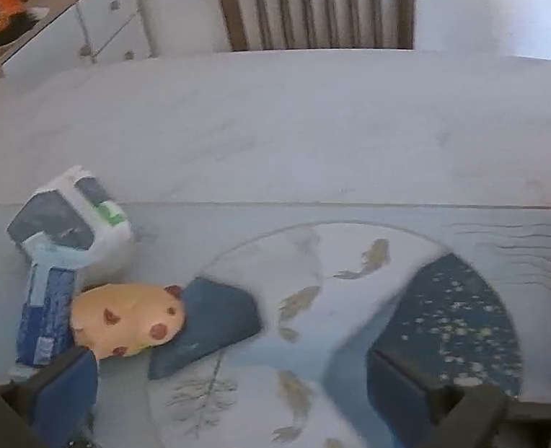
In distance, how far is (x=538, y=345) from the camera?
0.311 m

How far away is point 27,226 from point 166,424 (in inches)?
7.59

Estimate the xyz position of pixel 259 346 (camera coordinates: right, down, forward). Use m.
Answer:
(-0.009, 0.078, 0.339)

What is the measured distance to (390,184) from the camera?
17.50 inches

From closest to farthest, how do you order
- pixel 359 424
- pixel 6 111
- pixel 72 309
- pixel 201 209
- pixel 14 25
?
pixel 359 424
pixel 72 309
pixel 201 209
pixel 6 111
pixel 14 25

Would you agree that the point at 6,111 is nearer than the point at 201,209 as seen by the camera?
No

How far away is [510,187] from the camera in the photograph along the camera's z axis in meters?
0.425

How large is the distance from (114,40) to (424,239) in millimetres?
965

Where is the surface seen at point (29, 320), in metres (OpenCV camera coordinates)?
(-0.168, 0.067, 0.339)

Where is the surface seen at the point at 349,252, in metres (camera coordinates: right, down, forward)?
(0.054, 0.021, 0.392)

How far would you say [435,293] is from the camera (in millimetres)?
354

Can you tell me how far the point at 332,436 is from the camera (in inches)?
11.30

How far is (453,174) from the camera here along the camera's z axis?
0.444 meters

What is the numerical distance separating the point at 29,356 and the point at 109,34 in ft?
3.097

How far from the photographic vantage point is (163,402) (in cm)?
31.4

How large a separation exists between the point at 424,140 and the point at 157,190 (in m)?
0.249

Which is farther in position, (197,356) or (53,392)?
(197,356)

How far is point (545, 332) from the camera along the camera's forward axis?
31.7cm

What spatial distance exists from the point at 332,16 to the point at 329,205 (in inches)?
34.40

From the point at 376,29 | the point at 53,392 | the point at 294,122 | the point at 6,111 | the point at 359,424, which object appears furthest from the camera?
the point at 376,29

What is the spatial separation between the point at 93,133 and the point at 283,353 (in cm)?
36.2

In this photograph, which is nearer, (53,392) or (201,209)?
(53,392)

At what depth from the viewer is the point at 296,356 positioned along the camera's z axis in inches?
13.01
